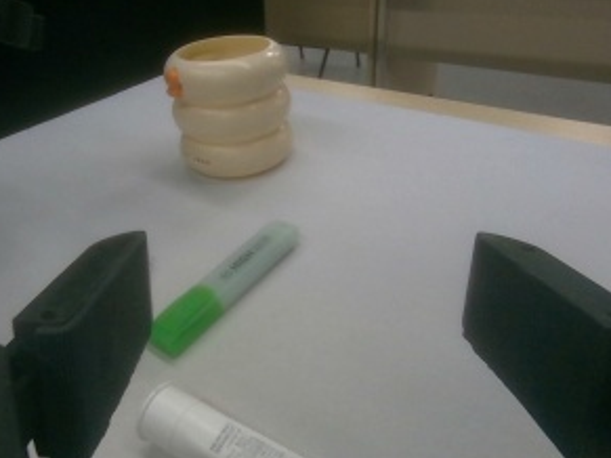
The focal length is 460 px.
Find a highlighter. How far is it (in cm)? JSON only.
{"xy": [200, 305], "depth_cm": 25.1}
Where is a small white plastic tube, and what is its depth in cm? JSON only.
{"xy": [232, 452], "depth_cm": 17.4}
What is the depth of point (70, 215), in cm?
36.8
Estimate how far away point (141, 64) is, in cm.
71.6
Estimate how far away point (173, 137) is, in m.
0.47
